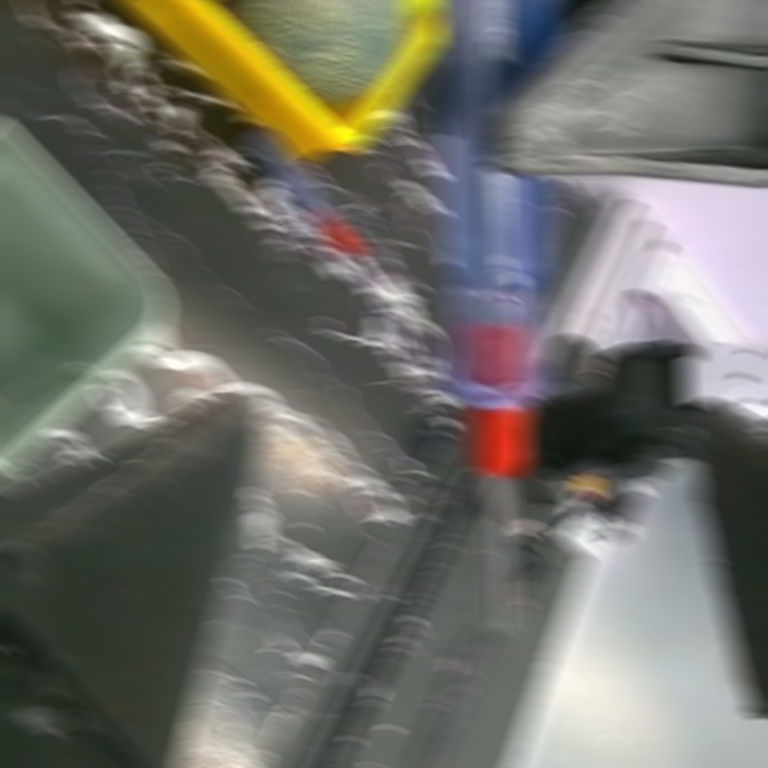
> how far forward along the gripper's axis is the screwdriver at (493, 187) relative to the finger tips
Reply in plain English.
Close to 35 millimeters.
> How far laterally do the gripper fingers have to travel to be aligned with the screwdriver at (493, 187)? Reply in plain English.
Estimate: 4 millimeters to the right.
